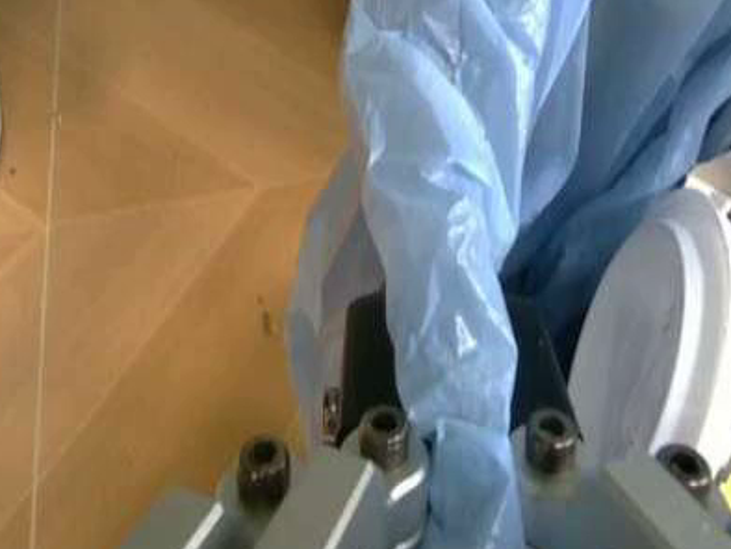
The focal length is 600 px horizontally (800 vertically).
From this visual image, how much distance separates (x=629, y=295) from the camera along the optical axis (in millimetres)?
166

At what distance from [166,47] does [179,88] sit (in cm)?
5.4

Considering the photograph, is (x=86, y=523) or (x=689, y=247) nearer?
(x=689, y=247)

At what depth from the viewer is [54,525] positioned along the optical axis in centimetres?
45.0

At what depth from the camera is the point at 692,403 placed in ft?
0.455

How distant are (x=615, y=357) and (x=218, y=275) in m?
0.445

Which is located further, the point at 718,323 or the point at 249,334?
the point at 249,334

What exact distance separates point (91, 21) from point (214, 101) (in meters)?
0.175

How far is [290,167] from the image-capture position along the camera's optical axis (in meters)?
0.628

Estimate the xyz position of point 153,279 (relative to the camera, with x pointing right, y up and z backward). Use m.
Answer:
(-0.194, -0.003, -0.553)

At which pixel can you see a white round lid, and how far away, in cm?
[663,332], 15.2 cm

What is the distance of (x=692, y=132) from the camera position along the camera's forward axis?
175 mm

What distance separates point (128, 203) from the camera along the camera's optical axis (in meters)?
0.590

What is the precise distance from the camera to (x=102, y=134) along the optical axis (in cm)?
62.6

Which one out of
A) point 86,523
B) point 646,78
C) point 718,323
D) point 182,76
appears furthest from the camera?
point 182,76

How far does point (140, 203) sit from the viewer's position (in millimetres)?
591

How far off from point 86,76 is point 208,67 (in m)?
0.130

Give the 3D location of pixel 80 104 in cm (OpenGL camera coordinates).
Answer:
(-30.1, 13.5, -64.1)
